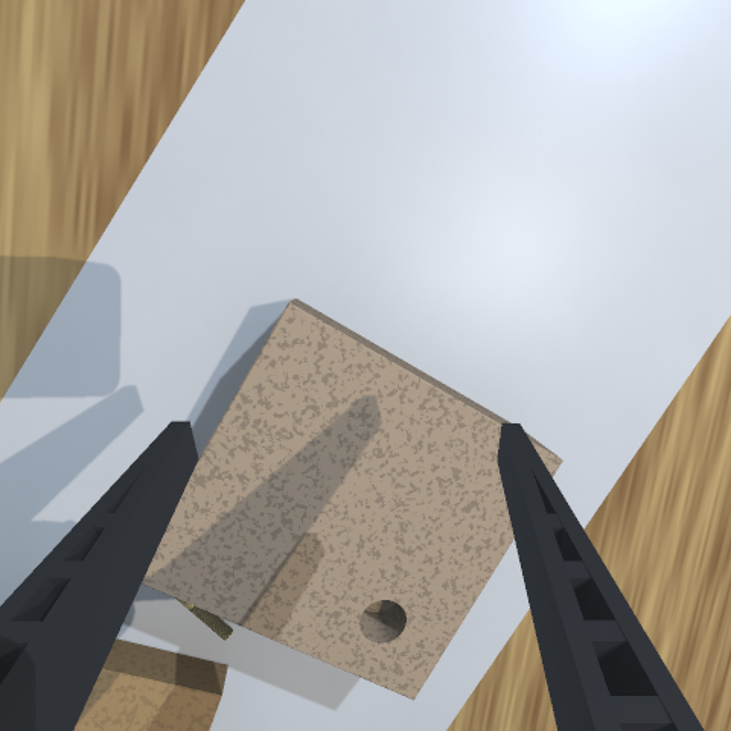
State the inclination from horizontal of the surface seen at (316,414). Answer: 0 deg.
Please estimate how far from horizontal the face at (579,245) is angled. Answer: 0 deg.
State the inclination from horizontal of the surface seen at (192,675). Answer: 76 deg.
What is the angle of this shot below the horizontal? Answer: 80 deg.
